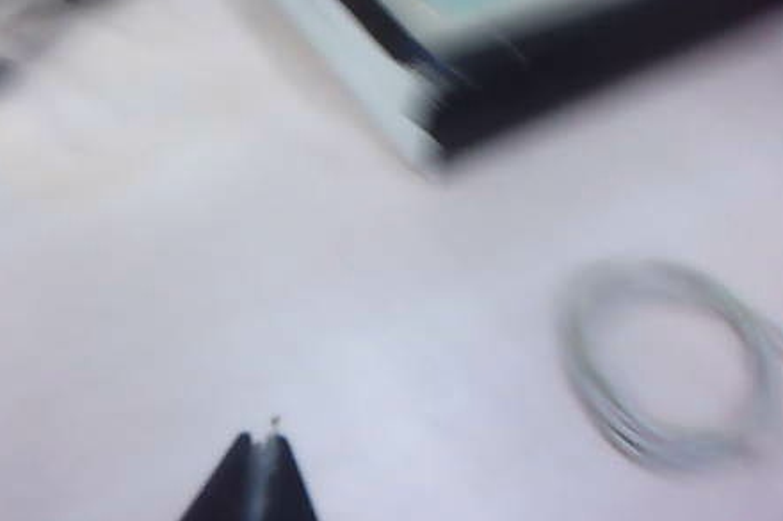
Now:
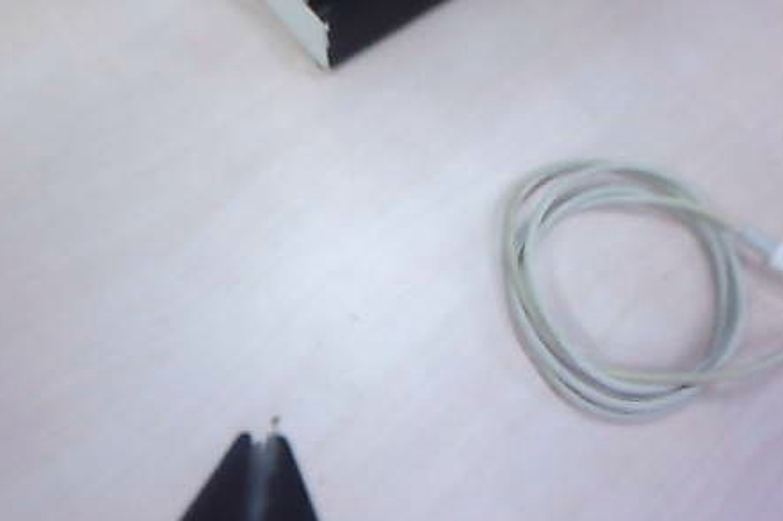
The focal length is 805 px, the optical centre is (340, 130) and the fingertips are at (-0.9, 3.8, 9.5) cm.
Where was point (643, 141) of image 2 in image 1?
[692, 253]
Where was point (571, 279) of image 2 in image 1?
[627, 351]
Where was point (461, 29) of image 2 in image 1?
[539, 157]
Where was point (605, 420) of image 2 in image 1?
[650, 466]
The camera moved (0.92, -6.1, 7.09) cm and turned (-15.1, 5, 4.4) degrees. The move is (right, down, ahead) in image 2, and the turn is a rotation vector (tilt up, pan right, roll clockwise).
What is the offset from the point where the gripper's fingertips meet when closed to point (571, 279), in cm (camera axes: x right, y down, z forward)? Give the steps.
Same point in image 1: (627, 351)
Lens distortion: small
Without the rotation = (627, 351) rotated by (15.1, -5, -4.4) degrees = (549, 112)
Shift in y = 112 - 279 = -167 px
Pixels from centre = 112 - 130 = -18 px
Depth = (focal length · move down - pixels from centre · move ahead) / shift = (805 · (-6.1) - (-18) · 7.09) / (-167) = (-4910.5 - (-127.62)) / (-167) = -4782.88 / (-167) = 28.6 cm
Right of the camera = (x - centre x) · depth / focal length = (571 - 340) · 28.6 / 805 = 8.2 cm
Down from the camera = (y - centre y) · depth / focal length = (279 - 130) · 28.6 / 805 = 5.3 cm
From the fingertips = (right, down, depth) - fingertips = (8.2, 5.3, 28.6) - (-0.9, 3.8, 9.5) = (9.1, 1.5, 19.1) cm
Between the fingers? no
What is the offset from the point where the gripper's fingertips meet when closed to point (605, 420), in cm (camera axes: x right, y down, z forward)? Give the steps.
Same point in image 1: (650, 466)
Lens distortion: small
Without the rotation = (650, 466) rotated by (15.1, -5, -4.4) degrees = (569, 212)
Shift in y = 212 - 420 = -208 px
Pixels from centre = 212 - 130 = 82 px
Depth = (focal length · move down - pixels from centre · move ahead) / shift = (805 · (-6.1) - 82 · 7.09) / (-208) = (-4910.5 - 581.38) / (-208) = -5491.88 / (-208) = 26.4 cm
Right of the camera = (x - centre x) · depth / focal length = (605 - 340) · 26.4 / 805 = 8.7 cm
Down from the camera = (y - centre y) · depth / focal length = (420 - 130) · 26.4 / 805 = 9.5 cm
From the fingertips = (right, down, depth) - fingertips = (8.7, 9.5, 26.4) - (-0.9, 3.8, 9.5) = (9.6, 5.7, 16.9) cm
Between the fingers? no
